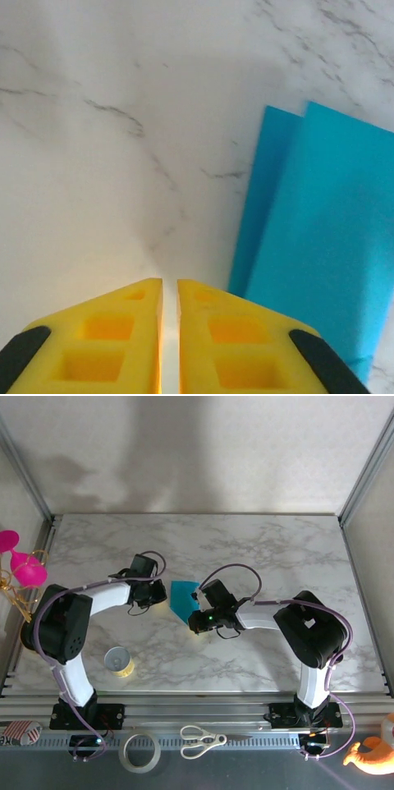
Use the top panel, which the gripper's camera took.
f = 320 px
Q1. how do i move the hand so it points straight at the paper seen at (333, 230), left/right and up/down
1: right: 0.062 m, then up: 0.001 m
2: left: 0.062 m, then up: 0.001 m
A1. 1

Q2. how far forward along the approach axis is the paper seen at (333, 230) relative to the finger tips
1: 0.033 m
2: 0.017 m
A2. 1

